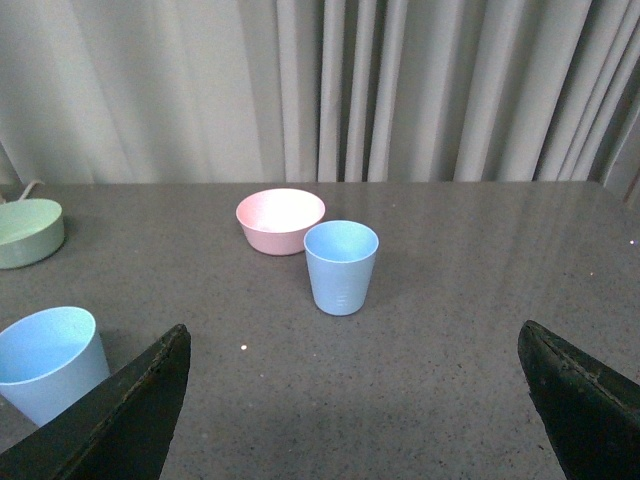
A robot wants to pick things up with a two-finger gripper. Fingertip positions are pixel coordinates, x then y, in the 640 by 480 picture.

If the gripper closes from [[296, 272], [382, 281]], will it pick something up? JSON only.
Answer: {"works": true}

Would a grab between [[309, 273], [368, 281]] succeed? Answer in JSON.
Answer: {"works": false, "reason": "too_narrow"}

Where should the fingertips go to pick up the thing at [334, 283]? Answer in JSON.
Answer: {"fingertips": [[299, 277], [381, 281]]}

